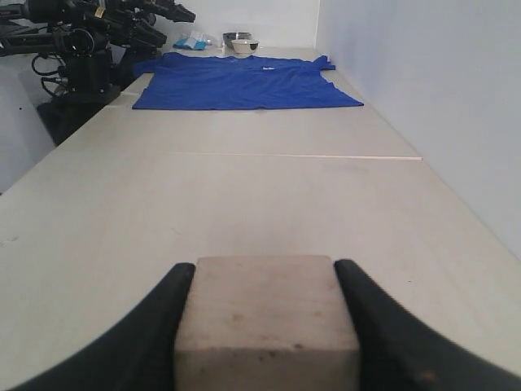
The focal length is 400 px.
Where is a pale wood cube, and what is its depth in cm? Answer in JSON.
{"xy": [266, 326], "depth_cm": 8.3}
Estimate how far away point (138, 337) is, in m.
0.07
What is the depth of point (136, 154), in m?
0.75
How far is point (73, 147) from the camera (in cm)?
77.1
